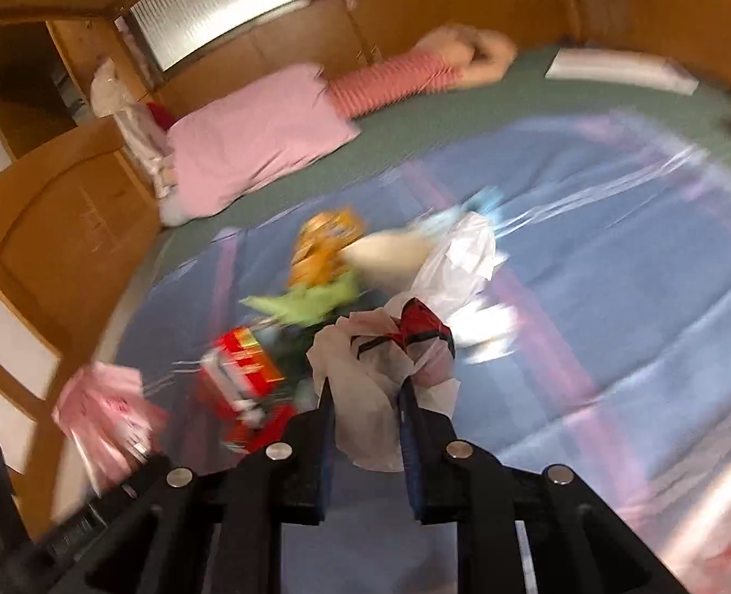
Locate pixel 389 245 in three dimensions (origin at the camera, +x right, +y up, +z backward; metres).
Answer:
(0.019, 0.040, -0.258)

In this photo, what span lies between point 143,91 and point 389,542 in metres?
1.503

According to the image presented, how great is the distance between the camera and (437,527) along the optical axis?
176 mm

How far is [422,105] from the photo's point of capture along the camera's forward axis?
805 millimetres

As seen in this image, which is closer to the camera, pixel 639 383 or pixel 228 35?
pixel 639 383

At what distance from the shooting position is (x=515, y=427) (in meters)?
0.204

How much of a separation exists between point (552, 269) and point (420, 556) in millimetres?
269

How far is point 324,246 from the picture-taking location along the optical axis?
1.143 feet

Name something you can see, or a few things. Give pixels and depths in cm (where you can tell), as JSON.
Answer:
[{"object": "white plastic wad", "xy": [375, 380]}, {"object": "blue blanket", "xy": [619, 303], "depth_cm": 22.7}]

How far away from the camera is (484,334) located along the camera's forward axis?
24.0 centimetres

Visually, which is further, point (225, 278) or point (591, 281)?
point (225, 278)

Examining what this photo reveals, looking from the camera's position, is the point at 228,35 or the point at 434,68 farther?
the point at 228,35

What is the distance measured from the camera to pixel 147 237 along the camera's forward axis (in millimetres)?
793

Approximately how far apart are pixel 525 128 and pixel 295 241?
44.9 cm

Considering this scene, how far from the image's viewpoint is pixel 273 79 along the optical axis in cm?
83.7

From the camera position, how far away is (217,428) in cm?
30.1

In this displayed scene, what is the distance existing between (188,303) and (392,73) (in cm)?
86.3

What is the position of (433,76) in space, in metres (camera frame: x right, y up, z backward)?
(0.206, 0.679, -0.846)
